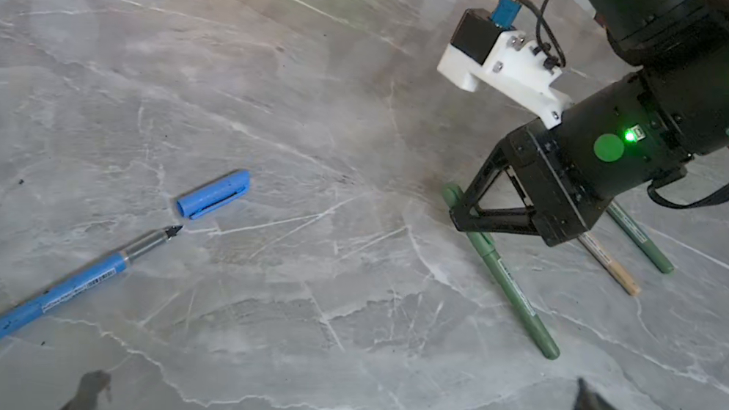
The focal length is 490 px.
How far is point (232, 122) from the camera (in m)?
0.419
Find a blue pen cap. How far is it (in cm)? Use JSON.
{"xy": [221, 191], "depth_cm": 36.2}
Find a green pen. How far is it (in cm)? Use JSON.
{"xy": [480, 240], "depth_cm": 39.3}
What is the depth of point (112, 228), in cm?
33.2
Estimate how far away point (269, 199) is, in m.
0.380
